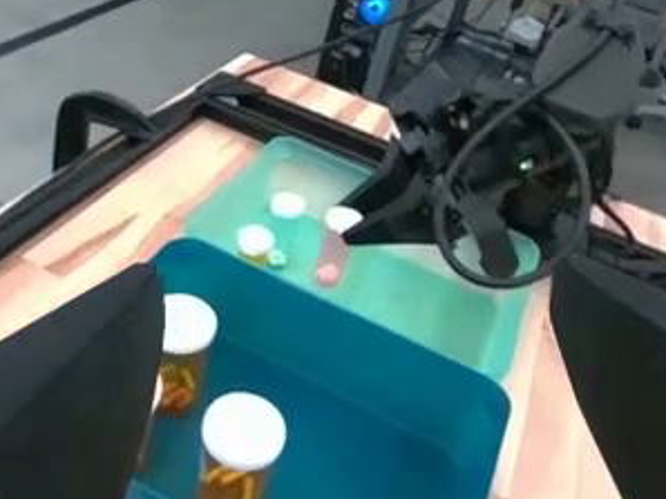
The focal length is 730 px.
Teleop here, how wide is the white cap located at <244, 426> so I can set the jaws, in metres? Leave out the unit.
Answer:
0.046
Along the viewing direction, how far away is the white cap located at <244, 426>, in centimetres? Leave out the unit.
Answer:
39.9
